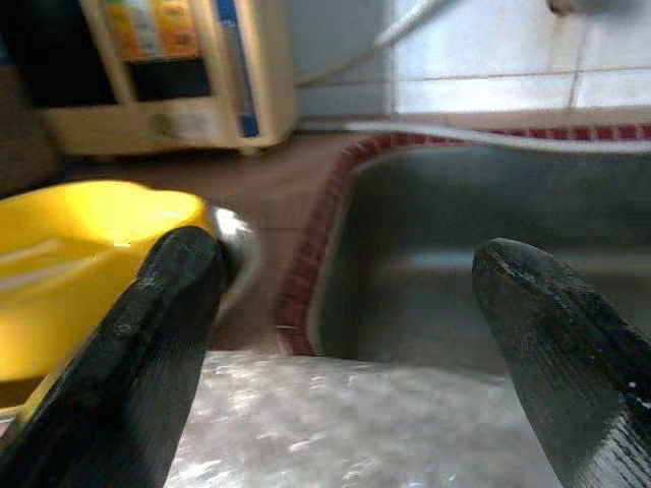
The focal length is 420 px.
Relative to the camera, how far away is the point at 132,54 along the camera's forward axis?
32.4 centimetres

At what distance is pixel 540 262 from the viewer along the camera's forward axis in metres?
0.084

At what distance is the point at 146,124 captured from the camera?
35.5 centimetres

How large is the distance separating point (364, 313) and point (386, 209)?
108 mm

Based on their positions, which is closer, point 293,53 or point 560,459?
point 560,459

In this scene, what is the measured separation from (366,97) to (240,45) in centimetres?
19.3

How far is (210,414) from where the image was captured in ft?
0.382

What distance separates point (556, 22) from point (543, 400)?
454 millimetres

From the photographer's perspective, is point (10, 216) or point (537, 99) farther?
point (537, 99)

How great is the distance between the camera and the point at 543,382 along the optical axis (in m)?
0.075

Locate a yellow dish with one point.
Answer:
(71, 254)

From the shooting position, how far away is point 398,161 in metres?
0.408

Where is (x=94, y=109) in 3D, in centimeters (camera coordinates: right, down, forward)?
(-20.2, -11.8, 35.4)

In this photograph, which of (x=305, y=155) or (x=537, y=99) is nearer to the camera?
(x=305, y=155)

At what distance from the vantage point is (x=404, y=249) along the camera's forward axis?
17.66 inches

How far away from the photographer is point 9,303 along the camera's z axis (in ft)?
0.462

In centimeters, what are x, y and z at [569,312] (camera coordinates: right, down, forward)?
(4.1, 1.1, 6.9)

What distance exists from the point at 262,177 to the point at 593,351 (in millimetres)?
310
